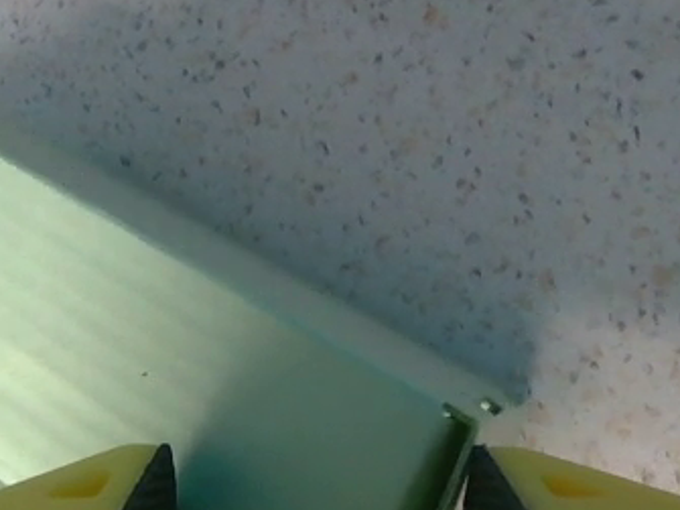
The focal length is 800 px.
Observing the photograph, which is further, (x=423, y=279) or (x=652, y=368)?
(x=423, y=279)

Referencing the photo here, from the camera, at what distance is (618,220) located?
0.179 metres

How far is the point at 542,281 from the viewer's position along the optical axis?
0.184 meters

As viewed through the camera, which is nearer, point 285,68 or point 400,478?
point 400,478

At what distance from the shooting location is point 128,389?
3.90 inches

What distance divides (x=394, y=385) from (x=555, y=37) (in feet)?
0.411

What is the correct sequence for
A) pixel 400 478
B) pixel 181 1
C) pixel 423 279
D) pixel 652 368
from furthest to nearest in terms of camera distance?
pixel 181 1 > pixel 423 279 > pixel 652 368 > pixel 400 478

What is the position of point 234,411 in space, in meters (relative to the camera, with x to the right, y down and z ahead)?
(-0.013, 0.018, 0.095)

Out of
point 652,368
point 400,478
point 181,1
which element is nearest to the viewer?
point 400,478

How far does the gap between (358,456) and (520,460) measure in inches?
0.69

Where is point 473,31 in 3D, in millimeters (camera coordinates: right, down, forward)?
(33, -55, 194)

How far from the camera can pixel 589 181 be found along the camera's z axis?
181mm

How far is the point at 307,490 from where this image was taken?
0.092 meters

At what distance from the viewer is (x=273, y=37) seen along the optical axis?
0.709 ft

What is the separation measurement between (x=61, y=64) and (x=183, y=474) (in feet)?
0.608

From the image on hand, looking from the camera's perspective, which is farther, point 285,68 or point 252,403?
point 285,68

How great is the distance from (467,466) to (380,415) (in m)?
0.014

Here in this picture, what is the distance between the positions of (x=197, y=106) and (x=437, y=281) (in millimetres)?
86

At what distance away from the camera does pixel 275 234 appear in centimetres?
21.1

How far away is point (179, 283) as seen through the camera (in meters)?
0.099

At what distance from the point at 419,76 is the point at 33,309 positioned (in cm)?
12.4

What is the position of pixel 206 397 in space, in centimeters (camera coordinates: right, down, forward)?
(-1.6, 1.7, 9.6)

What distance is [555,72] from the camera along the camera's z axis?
0.611 feet
